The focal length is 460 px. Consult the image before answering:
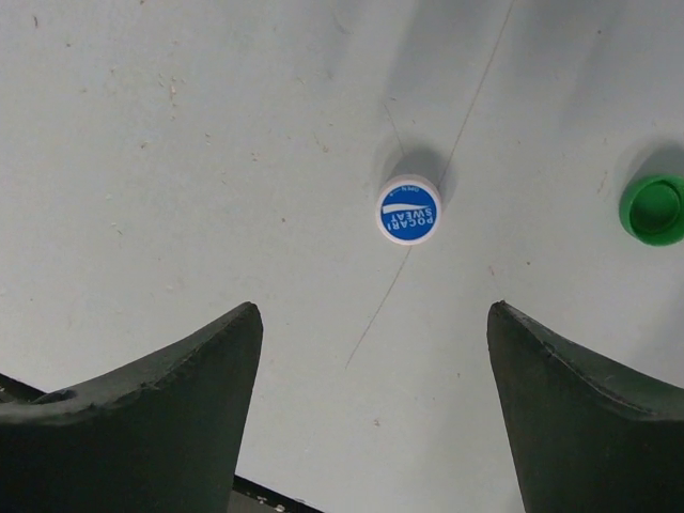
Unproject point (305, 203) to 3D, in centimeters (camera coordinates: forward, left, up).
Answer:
(22.0, 1.7, 2.5)

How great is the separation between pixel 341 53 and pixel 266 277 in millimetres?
110

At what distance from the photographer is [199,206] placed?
22.8 cm

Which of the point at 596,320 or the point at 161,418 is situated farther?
the point at 596,320

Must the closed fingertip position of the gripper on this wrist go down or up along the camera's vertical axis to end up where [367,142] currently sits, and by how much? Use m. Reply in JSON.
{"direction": "up", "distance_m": 0.070}

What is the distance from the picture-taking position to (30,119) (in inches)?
9.01

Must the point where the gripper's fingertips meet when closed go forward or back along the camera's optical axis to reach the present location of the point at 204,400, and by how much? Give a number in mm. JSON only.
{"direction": "back", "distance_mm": 44}

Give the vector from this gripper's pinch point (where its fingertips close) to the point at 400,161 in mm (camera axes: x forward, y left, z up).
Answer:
(59, -17, 61)

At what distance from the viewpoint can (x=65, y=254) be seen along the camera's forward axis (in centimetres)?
24.7

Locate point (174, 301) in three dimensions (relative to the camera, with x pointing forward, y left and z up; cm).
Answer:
(24.5, 8.6, -2.4)

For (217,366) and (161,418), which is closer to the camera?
(161,418)

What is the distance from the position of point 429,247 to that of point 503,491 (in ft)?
0.482

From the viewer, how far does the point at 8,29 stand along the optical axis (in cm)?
21.8

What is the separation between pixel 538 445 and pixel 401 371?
140 millimetres

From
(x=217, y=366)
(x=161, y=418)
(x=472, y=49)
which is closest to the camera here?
(x=161, y=418)

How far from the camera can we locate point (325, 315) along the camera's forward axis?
234 millimetres

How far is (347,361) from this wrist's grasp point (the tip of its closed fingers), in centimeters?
9.8

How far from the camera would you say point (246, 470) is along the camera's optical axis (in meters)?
0.269

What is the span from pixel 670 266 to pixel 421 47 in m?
0.151

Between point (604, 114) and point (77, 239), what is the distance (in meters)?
0.258

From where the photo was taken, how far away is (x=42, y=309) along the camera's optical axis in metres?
0.258

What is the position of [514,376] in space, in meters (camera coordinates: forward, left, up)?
(0.116, -0.045, -0.031)

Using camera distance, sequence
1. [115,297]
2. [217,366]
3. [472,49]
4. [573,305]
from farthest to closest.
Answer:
[115,297]
[573,305]
[472,49]
[217,366]

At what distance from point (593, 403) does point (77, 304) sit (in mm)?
257

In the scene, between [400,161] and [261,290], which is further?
[261,290]

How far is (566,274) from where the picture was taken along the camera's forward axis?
210mm

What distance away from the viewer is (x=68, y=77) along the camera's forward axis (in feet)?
0.722
